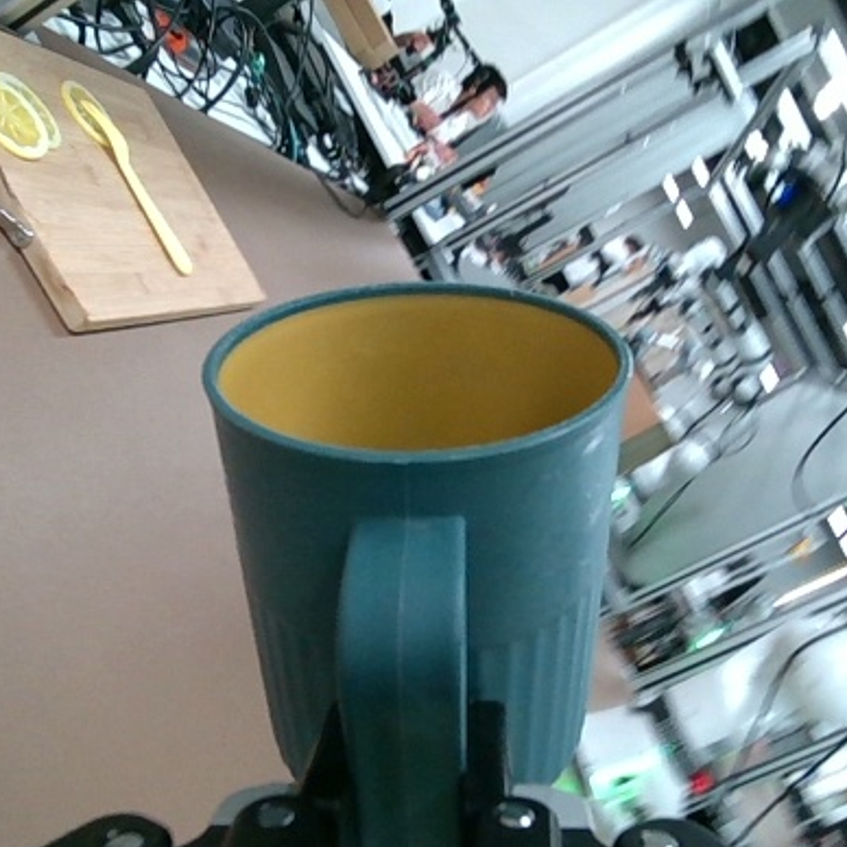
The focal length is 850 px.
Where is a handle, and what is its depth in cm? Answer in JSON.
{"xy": [400, 653], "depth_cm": 10.7}
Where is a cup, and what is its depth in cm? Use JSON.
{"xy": [483, 402], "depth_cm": 18.1}
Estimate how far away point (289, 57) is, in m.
1.435
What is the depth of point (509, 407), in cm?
17.9
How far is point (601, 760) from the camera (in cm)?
111.5
